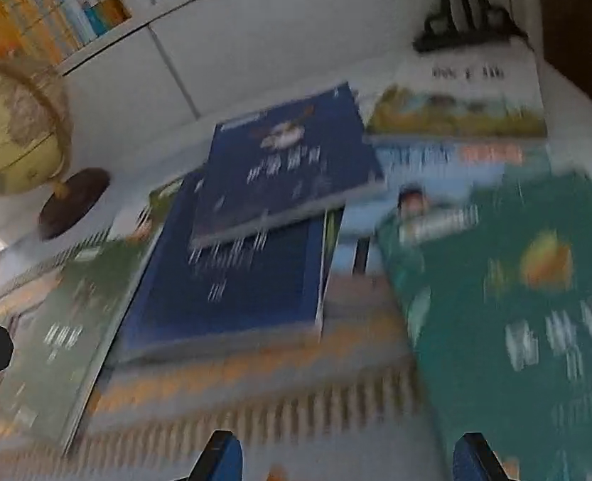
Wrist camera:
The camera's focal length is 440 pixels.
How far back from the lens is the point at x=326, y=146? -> ~40 cm.
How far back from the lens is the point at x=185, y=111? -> ~63 cm.
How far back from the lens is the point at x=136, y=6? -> ~52 cm.
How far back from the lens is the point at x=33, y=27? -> ~54 cm.
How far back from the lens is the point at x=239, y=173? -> ~42 cm.
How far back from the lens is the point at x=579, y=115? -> ~35 cm.
